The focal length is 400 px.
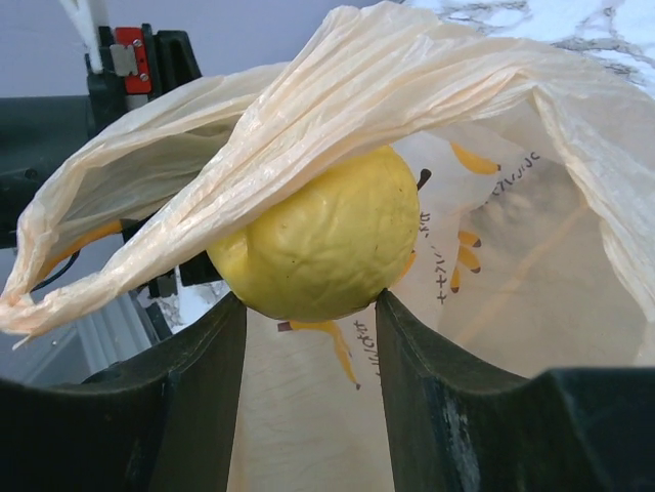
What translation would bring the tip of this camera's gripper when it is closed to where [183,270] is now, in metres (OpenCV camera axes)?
(-0.056, -0.010, 0.020)

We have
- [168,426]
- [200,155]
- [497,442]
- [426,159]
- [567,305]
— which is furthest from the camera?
[567,305]

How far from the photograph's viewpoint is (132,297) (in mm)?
535

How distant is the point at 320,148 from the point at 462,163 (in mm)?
151

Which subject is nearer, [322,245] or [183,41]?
[322,245]

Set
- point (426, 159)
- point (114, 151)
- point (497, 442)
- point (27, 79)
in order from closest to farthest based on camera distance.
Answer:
point (497, 442) → point (114, 151) → point (426, 159) → point (27, 79)

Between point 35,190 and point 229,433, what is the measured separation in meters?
0.107

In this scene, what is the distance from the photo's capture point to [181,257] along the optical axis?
104 mm

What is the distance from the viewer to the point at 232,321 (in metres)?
0.117

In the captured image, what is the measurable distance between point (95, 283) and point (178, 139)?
0.062 m

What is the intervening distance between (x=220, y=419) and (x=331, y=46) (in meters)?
0.103

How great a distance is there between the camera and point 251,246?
115mm

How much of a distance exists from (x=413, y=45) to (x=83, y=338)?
579 millimetres

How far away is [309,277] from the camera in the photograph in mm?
115

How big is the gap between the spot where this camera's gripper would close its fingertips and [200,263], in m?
0.057

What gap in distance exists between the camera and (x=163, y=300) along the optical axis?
0.495 m

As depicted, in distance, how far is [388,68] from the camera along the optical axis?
110mm

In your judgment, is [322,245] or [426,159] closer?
[322,245]

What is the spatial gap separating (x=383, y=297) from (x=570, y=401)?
3.90 inches

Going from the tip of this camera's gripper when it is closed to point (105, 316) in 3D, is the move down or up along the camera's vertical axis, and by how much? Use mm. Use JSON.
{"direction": "down", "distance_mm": 72}

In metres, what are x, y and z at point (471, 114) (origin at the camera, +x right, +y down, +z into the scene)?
(0.041, -0.038, 0.115)

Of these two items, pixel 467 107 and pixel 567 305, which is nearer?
pixel 467 107

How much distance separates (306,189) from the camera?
112mm

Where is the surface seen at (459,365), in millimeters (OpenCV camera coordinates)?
(25, 23, 79)

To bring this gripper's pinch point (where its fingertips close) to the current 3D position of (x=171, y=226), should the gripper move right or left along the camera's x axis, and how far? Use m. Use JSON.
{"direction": "left", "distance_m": 0.034}

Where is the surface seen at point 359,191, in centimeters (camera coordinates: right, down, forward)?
(0.8, -1.6, 11.5)

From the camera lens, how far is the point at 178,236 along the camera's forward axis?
0.101 meters
